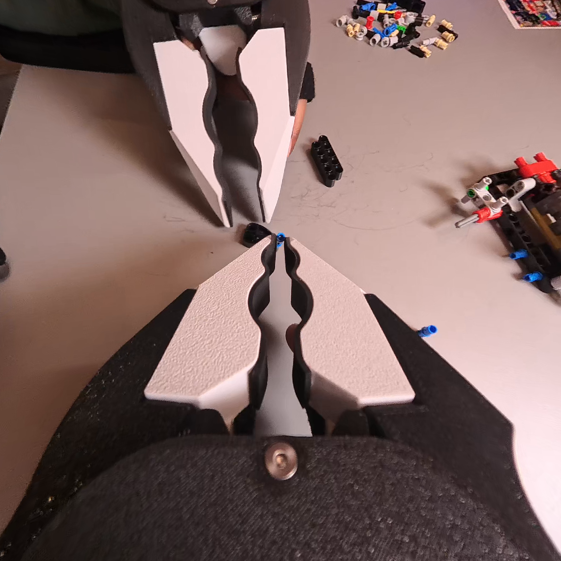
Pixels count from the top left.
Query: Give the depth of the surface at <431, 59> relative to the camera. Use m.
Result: 0.26 metres
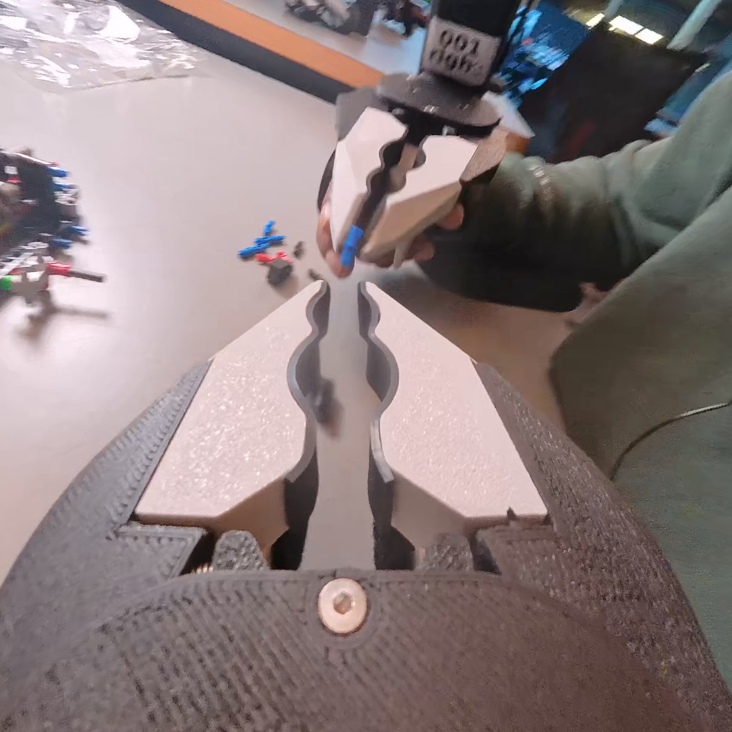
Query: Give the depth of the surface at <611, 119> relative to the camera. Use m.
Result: 1.02 metres
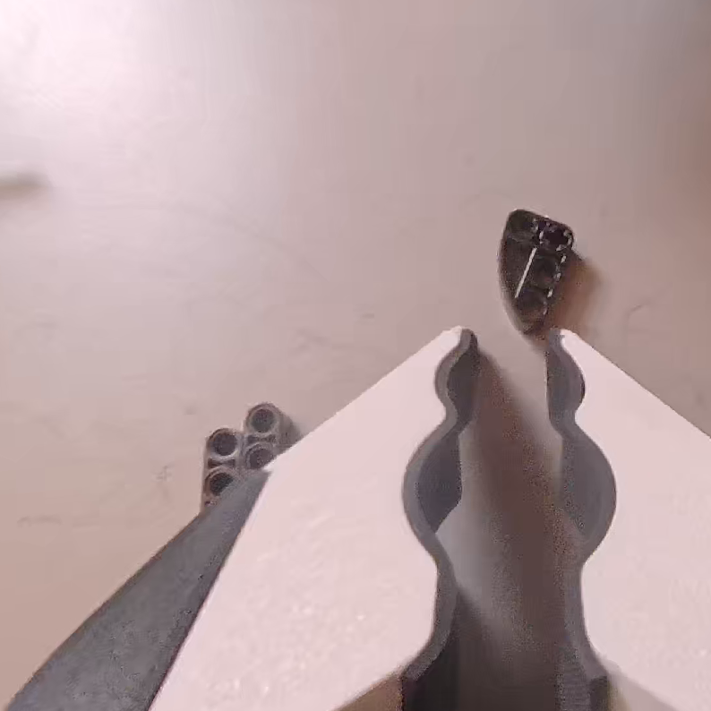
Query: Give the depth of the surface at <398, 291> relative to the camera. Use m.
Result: 0.16 metres
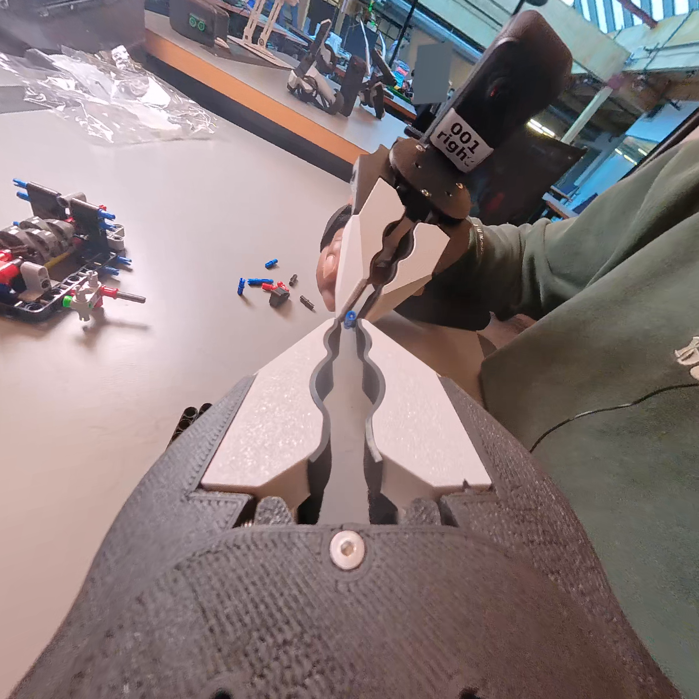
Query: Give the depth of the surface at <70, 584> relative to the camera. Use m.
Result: 0.11 metres
